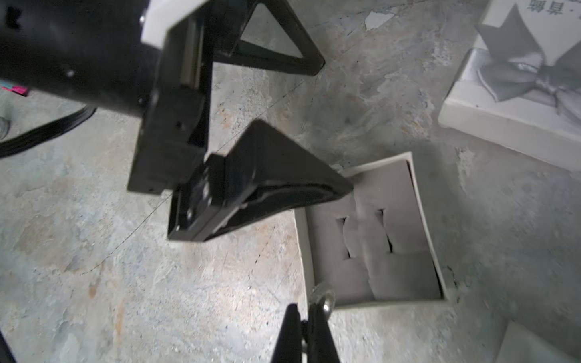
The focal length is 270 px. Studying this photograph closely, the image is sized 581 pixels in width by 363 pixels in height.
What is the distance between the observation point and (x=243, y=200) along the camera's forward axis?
0.091 meters

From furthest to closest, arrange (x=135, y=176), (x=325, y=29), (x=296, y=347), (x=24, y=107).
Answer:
(x=24, y=107), (x=325, y=29), (x=135, y=176), (x=296, y=347)

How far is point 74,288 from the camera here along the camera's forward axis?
25.7 cm

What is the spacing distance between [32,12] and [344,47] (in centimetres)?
18.2

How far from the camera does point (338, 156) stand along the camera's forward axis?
193 mm

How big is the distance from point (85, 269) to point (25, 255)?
0.090 m

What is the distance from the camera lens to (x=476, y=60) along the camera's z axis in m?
0.135

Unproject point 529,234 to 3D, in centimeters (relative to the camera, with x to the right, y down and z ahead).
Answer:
(13.4, 2.7, 14.7)

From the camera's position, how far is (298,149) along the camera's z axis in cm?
10.5

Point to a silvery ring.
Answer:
(321, 298)

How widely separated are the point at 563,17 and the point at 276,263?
20.7 cm

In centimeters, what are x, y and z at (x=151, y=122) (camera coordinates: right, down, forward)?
(-4.1, -1.7, 8.1)

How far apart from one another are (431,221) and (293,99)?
0.423ft

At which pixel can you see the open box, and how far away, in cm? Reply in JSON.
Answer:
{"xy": [303, 244], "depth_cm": 16.3}

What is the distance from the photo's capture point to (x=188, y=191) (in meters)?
0.111

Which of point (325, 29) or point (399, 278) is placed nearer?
point (399, 278)

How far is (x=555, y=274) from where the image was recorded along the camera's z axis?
0.141 m

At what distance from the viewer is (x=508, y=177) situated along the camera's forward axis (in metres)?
0.155

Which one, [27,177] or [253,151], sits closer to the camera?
[253,151]
